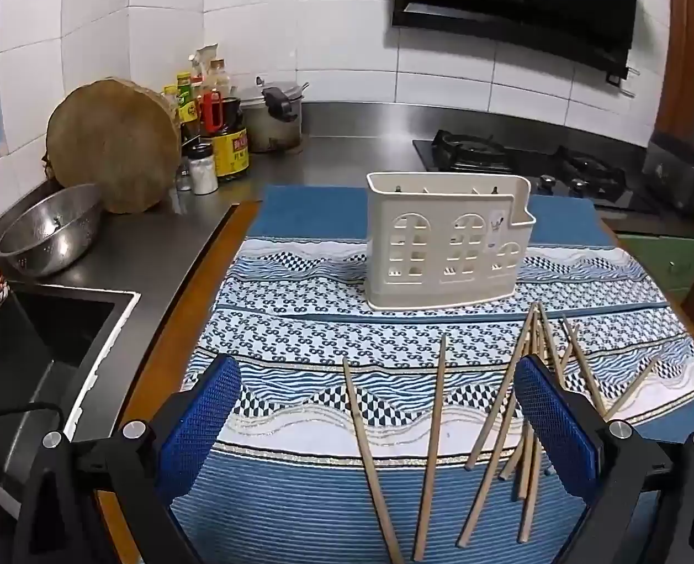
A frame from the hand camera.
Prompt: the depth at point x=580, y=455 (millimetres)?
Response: roughly 61 millimetres

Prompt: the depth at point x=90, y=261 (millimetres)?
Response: roughly 504 millimetres

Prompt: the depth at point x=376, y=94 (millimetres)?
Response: roughly 987 millimetres

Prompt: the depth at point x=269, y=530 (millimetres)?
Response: roughly 207 millimetres

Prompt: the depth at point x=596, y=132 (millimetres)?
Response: roughly 978 millimetres

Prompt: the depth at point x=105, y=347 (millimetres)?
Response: roughly 355 millimetres

